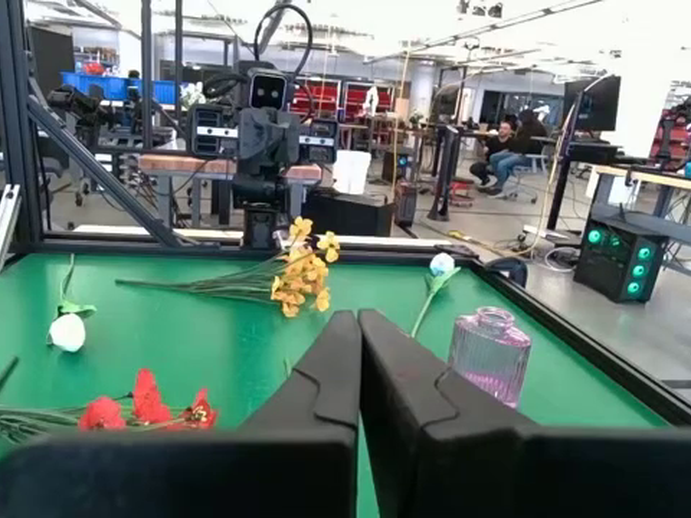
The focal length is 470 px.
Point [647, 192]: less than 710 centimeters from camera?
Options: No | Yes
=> Yes
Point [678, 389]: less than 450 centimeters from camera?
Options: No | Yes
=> Yes
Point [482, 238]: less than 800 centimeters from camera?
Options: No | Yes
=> Yes
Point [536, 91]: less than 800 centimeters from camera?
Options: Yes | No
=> Yes
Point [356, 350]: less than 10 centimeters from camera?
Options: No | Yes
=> Yes
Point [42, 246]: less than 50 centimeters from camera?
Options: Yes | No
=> No
